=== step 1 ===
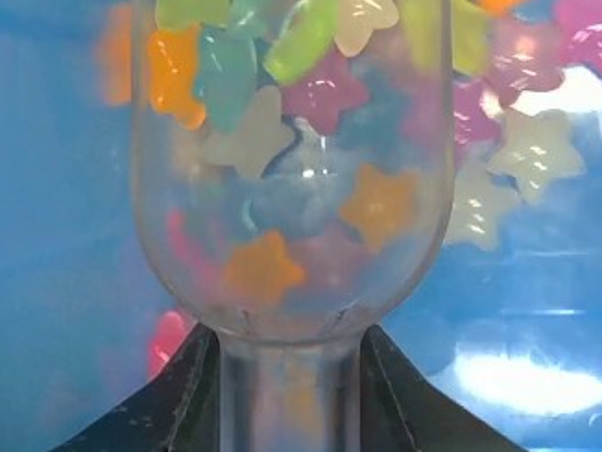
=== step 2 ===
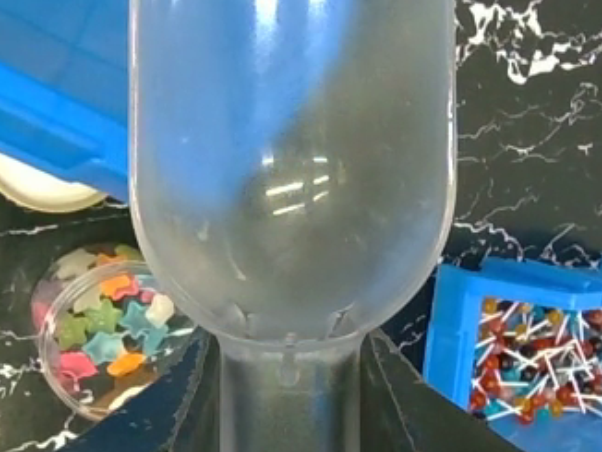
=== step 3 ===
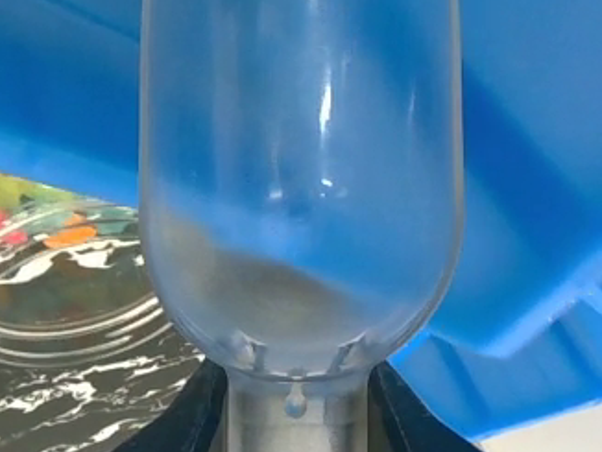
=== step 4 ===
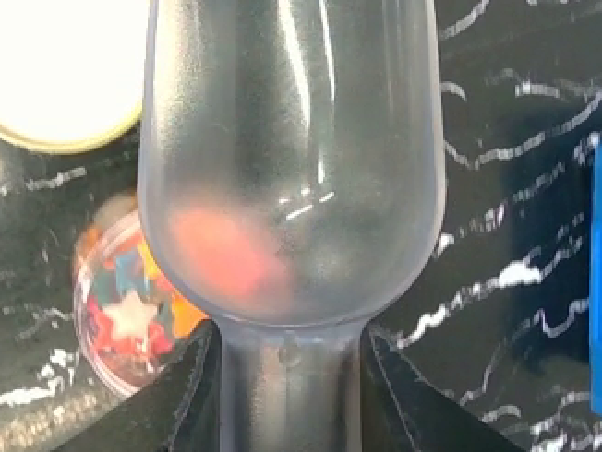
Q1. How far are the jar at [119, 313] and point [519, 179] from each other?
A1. 8.7 inches

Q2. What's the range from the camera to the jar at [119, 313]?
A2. 11.6 inches

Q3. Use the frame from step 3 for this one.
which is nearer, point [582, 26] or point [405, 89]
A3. point [405, 89]

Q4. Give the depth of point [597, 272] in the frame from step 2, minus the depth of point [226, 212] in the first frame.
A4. 17.2 inches

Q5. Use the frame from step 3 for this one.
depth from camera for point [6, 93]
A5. 5.6 inches

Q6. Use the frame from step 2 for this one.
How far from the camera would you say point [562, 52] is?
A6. 21.7 inches

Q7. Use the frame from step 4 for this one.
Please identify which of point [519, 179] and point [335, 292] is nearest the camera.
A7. point [335, 292]

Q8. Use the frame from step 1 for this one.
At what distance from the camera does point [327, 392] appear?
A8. 4.7 inches

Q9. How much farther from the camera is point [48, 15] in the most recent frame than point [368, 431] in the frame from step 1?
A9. 7.0 inches

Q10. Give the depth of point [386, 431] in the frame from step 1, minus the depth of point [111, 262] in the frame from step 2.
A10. -11.9 inches

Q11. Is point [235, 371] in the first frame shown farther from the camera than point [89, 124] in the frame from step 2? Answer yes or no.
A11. no

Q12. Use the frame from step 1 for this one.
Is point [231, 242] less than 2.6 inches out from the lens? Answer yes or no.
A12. no

